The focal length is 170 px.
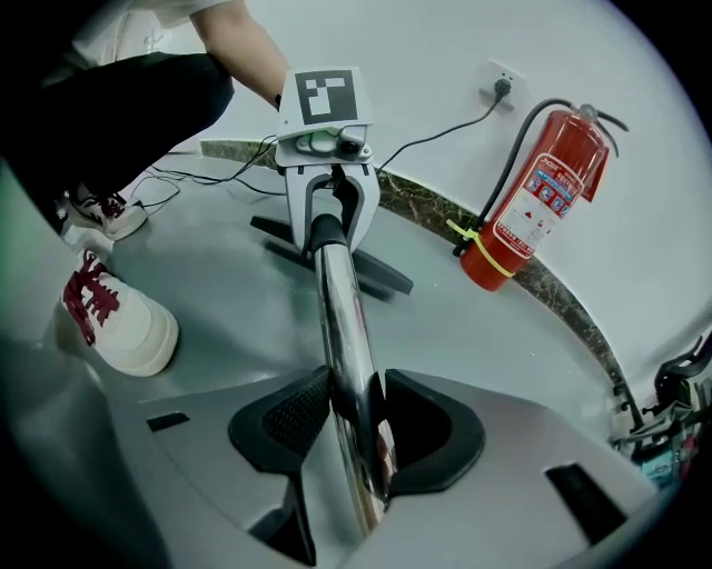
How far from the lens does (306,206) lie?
0.17 metres

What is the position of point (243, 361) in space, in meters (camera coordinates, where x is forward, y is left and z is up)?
(0.166, 0.135, -0.090)

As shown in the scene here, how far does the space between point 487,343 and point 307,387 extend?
13.15 inches

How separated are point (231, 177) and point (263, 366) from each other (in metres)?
0.63

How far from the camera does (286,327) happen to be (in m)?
0.21

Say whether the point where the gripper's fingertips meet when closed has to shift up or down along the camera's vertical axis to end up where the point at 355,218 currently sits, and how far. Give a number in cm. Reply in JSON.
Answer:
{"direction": "up", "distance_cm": 13.3}

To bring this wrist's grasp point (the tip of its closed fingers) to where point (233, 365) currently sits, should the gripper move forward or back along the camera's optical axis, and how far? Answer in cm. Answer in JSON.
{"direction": "forward", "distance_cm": 5.4}

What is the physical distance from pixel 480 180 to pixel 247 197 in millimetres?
602

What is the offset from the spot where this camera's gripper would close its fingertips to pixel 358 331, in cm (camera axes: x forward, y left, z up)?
(0.0, -0.8, 2.3)

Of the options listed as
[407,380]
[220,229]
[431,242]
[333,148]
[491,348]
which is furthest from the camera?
[431,242]

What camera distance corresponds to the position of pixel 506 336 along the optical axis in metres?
0.28

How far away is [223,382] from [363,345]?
6.99 inches

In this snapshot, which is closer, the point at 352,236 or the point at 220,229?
the point at 352,236

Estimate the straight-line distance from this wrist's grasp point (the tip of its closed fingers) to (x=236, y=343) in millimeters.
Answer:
160

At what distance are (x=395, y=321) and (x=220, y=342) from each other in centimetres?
24.3

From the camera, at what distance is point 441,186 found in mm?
379

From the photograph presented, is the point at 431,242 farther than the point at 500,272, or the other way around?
the point at 431,242

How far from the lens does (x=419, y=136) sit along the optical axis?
0.32m

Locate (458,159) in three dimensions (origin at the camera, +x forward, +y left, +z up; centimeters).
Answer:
(31.5, -24.7, 30.7)

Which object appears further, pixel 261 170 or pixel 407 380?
pixel 261 170

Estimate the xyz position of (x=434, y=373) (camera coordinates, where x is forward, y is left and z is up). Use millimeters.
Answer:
(210, -109, -126)

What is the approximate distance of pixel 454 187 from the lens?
364mm

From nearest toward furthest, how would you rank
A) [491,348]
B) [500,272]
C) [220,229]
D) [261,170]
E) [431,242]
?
[491,348]
[220,229]
[500,272]
[431,242]
[261,170]

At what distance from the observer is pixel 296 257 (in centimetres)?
28.3

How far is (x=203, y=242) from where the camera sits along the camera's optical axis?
0.25 meters

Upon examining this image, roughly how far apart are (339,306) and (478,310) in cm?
33.4

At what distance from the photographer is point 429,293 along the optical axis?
303 mm
